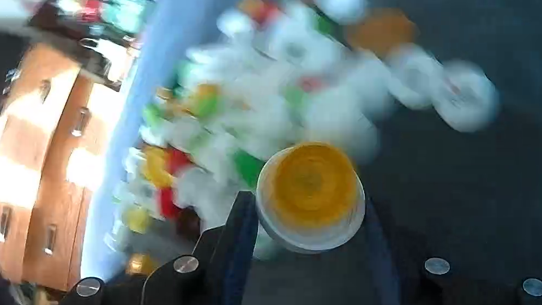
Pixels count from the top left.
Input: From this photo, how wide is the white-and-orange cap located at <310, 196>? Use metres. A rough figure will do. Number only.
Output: 0.04
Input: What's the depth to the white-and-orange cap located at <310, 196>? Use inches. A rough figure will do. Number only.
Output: 4
